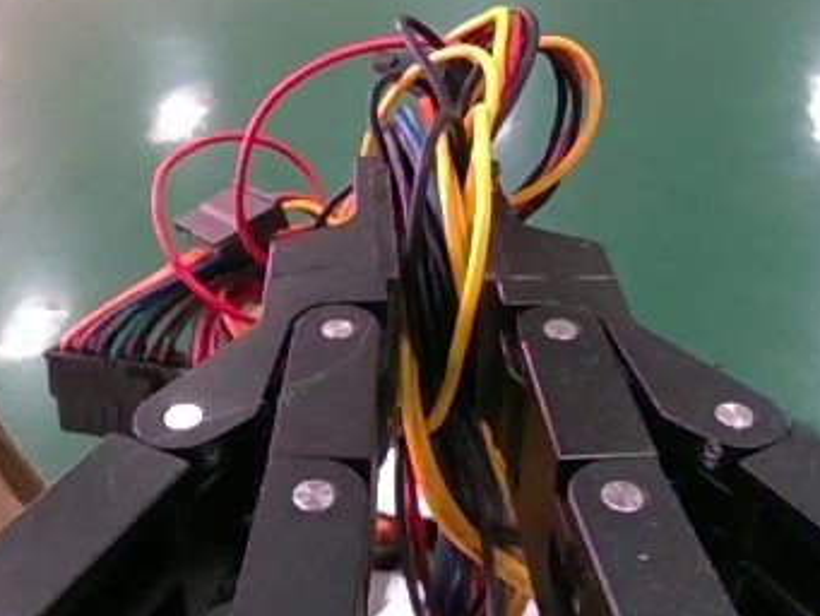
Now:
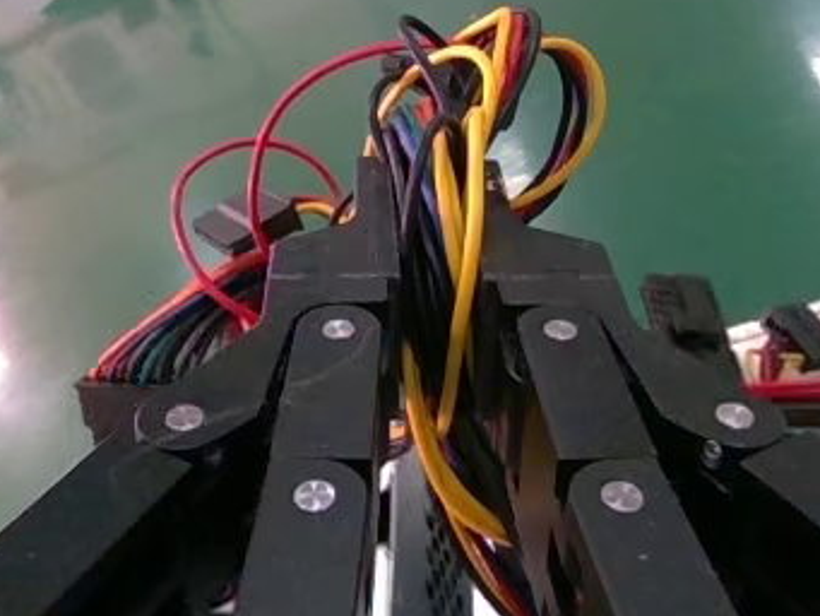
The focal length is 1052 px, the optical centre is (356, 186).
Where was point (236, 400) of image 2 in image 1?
on the gripper
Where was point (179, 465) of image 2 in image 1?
on the gripper
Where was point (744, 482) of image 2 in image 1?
on the gripper
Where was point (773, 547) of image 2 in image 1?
on the gripper
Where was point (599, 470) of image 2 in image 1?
on the gripper
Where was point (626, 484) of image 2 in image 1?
on the gripper
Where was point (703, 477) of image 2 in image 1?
on the gripper
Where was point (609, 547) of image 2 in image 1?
on the gripper
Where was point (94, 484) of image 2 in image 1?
on the gripper
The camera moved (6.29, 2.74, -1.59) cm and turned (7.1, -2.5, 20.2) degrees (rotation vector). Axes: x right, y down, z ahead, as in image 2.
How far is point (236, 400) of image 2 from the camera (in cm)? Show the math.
Match in image 1: it moves with the camera, so can't triangulate
Depth: about 10.4 cm
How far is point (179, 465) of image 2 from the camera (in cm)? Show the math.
Match in image 1: it moves with the camera, so can't triangulate
Depth: about 9.5 cm
